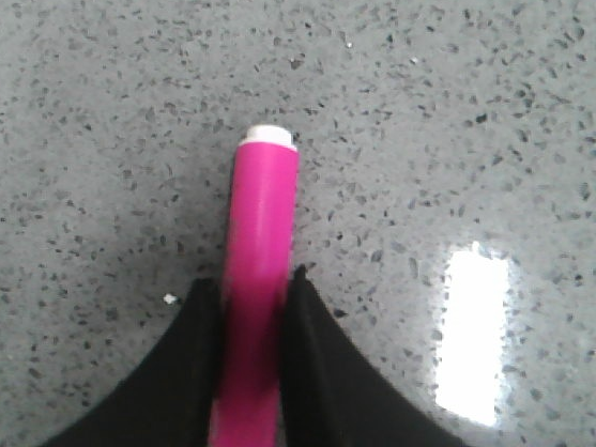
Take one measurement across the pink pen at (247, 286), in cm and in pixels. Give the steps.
Physical size ≈ 1.4 cm
Opposite edges: (222, 284), (285, 289)
Size in pixels = √((285 - 222)² + (289 - 284)²) = 63 px
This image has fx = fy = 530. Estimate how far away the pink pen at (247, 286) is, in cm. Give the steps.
Distance from the camera = focal length × physical size / size in pixels = 530 × 1.4 / 63 = 11.8 cm
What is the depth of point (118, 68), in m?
0.153
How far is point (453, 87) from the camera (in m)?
0.139
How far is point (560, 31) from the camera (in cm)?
13.9
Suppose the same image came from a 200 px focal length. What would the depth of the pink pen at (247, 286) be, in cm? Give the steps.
Distance from the camera = focal length × physical size / size in pixels = 200 × 1.4 / 63 = 4.4 cm
